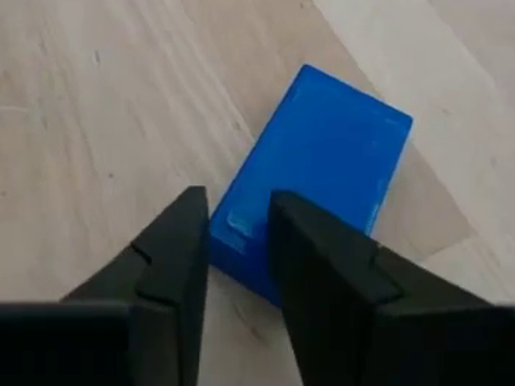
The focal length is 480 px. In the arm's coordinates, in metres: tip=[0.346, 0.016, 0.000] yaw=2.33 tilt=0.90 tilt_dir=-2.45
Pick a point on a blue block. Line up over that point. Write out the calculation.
Blue block: pixel (329, 145)
Spot straight below the gripper: (235, 203)
Gap right in the image: about 0.022 m
Gap up in the image: about 0.013 m
Image right, in the arm's axes = (cos(yaw), sin(yaw)) = (cos(2.33), sin(2.33)) = (-0.688, 0.725)
Image up, in the arm's axes = (-sin(yaw), cos(yaw)) = (-0.725, -0.688)
Move = gap right * image right + gap up * image up = 0.022 * (-0.688, 0.725) + 0.013 * (-0.725, -0.688) = (-0.025, 0.007) m
Target = tip + move = (0.346, 0.016) + (-0.025, 0.007) = (0.321, 0.023) m
Length of the move = sqrt((-0.025)^2 + 0.007^2) = 0.026 m
Lined up already (within 0.02 m)? 0.026 >= 0.02, so no
